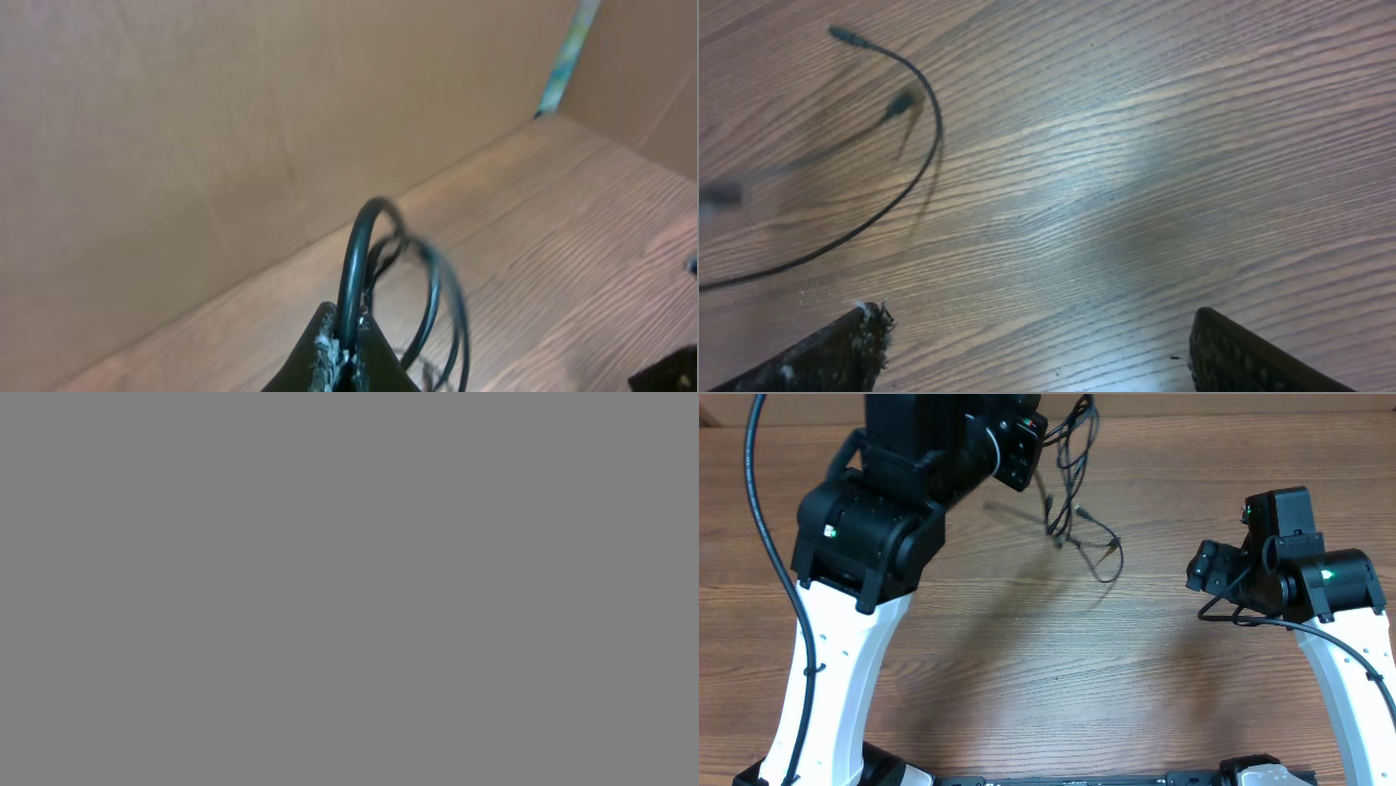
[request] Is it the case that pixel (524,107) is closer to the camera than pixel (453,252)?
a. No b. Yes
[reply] a.
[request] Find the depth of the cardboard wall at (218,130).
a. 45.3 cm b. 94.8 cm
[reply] a.
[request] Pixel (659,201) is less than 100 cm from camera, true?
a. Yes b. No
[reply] a.
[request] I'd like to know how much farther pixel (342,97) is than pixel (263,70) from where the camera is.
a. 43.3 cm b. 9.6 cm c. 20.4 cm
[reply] b.
